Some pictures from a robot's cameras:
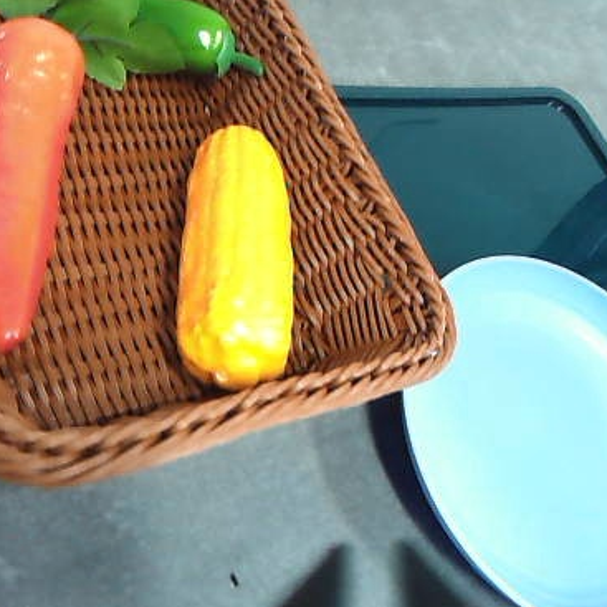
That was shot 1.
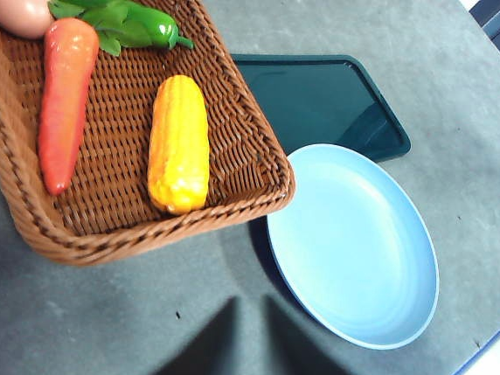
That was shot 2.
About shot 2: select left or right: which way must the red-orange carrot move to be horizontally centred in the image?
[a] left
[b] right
[b] right
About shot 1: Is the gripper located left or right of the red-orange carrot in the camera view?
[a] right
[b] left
[a] right
